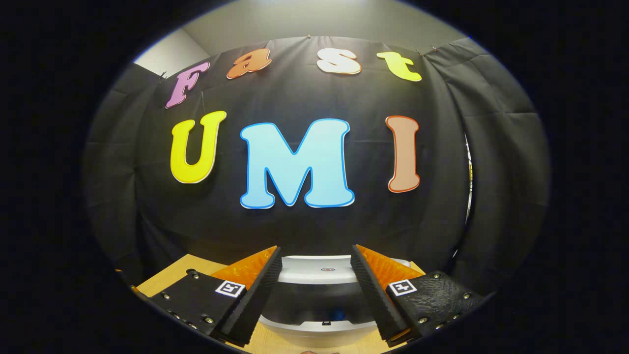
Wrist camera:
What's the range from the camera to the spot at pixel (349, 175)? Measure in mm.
451 millimetres
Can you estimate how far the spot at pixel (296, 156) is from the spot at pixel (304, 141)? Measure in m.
0.057 metres
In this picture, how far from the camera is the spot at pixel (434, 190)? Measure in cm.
49.3 centimetres
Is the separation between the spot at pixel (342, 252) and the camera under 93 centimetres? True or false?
true
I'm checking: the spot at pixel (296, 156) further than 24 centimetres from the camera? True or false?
true
